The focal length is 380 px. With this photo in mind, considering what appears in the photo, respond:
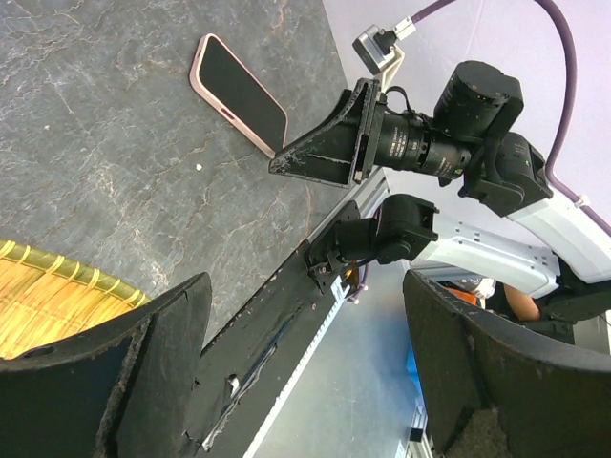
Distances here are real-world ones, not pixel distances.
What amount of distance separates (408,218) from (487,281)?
0.521 metres

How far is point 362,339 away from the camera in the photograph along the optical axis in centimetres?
63.3

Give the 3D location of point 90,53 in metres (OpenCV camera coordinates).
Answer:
(-0.173, -0.138, 0.289)

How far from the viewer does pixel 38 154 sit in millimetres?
250

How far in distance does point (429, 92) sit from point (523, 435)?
2.449 ft

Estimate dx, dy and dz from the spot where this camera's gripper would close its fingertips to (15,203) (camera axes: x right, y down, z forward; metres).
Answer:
(-0.186, -0.036, 0.085)

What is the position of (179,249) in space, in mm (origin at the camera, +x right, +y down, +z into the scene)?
(-120, 17, 339)

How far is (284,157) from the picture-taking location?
359mm

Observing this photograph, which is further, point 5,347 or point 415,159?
point 415,159

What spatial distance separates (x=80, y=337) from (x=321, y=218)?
0.498m

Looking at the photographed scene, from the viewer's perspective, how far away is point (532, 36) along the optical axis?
0.620m

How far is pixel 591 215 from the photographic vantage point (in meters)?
0.432

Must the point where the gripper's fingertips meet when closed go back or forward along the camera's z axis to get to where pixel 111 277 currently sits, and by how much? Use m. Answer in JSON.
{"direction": "forward", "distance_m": 0.093}

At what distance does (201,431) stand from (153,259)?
0.160 metres

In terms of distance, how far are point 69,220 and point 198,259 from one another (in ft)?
0.392

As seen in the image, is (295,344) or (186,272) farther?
(295,344)

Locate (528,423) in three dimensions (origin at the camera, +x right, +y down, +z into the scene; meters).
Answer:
(0.038, 0.033, 0.064)

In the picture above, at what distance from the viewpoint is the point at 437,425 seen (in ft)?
0.353

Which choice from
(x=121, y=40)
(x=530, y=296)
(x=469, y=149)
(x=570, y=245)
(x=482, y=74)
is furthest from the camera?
(x=530, y=296)

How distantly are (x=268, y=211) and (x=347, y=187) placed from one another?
0.134 metres

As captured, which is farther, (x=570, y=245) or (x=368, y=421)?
(x=368, y=421)

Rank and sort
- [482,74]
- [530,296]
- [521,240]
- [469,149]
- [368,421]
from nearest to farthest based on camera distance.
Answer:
[482,74]
[469,149]
[530,296]
[368,421]
[521,240]

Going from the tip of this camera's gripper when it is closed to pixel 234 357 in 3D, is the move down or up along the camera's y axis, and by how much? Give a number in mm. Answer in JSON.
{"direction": "down", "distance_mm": 110}

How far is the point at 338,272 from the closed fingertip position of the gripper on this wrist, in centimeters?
42.6

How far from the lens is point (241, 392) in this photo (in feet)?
1.235

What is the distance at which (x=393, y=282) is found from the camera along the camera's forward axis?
80.2 cm

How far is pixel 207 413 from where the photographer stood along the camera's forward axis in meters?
0.339
